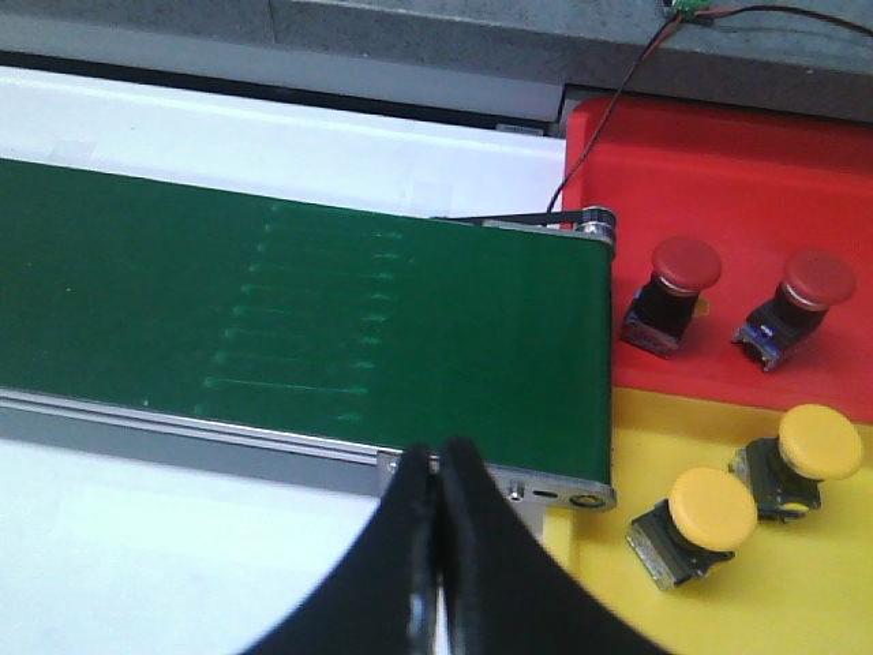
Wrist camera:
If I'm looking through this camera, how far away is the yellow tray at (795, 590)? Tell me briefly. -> The yellow tray at (795, 590) is at a depth of 14.0 in.
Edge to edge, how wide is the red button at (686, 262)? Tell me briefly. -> The width across the red button at (686, 262) works out to 1.5 in.
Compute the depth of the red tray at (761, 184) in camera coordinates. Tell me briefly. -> Seen from the camera, the red tray at (761, 184) lies at a depth of 20.7 in.
